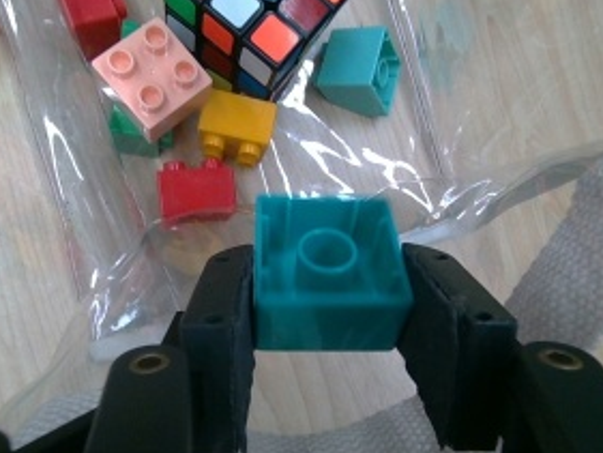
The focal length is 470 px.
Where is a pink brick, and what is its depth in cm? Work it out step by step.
Location: (149, 69)
Edges: (122, 102), (187, 53)
Apparent span = √((187 − 122)² + (102 − 53)²) = 81 px
True span ≈ 3.1 cm
Depth = focal length × true span ÷ apparent span = 470 × 3.1 ÷ 81 = 18.0 cm
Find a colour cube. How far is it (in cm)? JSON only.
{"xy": [247, 31], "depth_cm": 17.5}
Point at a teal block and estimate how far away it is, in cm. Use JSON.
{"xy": [357, 76], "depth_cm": 22.1}
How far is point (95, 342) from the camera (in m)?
0.209
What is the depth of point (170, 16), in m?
0.190
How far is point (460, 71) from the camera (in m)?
0.266
